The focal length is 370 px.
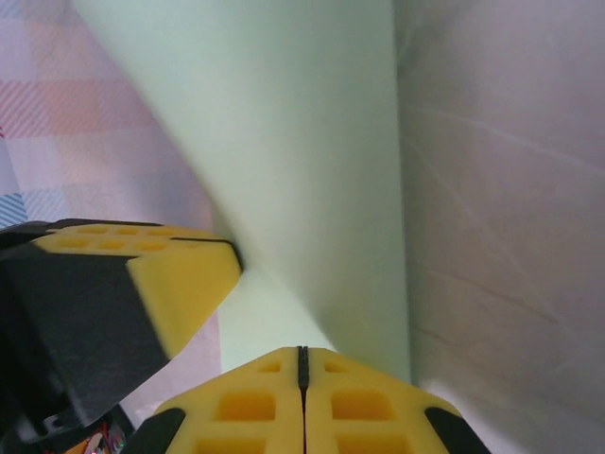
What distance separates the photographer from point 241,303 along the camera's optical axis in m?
0.150

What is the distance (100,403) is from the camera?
0.115m

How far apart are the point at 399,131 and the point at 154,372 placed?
10.2cm

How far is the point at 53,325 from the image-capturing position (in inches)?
4.17

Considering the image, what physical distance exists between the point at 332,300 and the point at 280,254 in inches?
0.92

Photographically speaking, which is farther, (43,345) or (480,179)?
(43,345)

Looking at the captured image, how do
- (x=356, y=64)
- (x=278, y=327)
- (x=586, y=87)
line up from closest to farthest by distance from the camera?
1. (x=586, y=87)
2. (x=356, y=64)
3. (x=278, y=327)

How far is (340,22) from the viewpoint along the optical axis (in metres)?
0.081

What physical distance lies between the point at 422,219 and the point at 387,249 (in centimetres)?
1.1

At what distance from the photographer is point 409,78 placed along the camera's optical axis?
7.5cm

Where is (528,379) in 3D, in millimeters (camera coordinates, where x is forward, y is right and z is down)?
(73, 46, 30)

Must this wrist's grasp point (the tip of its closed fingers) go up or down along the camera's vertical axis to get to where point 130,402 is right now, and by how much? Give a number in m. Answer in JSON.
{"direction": "down", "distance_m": 0.140}

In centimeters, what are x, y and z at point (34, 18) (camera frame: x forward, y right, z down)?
(26.3, -18.8, -15.0)

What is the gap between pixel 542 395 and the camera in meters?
0.072

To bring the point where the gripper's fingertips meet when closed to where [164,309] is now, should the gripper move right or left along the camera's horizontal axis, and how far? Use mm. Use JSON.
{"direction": "left", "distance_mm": 42}

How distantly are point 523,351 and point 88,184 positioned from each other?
288 mm

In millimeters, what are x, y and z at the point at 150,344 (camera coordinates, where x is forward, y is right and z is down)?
(114, -46, 36)

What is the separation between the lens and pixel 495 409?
0.080 meters

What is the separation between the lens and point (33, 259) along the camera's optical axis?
10.1 centimetres

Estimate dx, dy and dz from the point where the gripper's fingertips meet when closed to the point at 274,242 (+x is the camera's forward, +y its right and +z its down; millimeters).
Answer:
(28, -9, -30)

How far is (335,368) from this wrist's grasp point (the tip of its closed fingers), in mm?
16

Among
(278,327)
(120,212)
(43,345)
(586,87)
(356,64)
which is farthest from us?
(120,212)

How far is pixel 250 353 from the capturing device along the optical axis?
0.513 feet

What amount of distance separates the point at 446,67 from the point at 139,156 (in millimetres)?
162

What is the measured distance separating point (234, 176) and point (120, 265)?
46 mm

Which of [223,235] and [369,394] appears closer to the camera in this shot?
[369,394]
